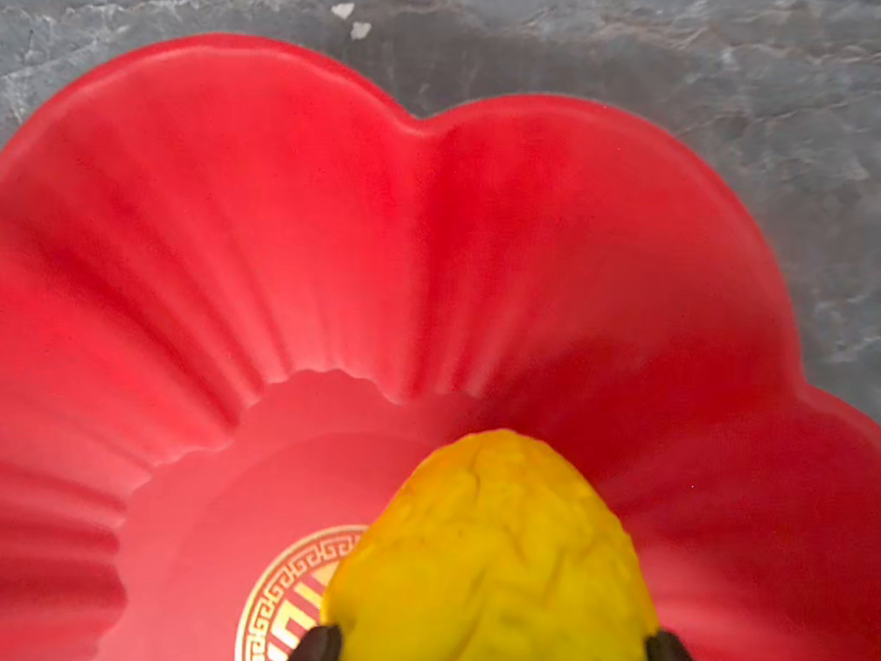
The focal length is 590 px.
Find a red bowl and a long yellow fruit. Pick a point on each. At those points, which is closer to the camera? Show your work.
Red bowl: at (52, 427), depth ≈ 13.4 cm
Long yellow fruit: at (489, 607), depth ≈ 7.7 cm
Depths: 7.7 < 13.4
Closer to the camera: long yellow fruit
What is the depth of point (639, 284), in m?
0.126
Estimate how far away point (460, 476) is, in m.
0.097
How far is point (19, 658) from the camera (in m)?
0.137
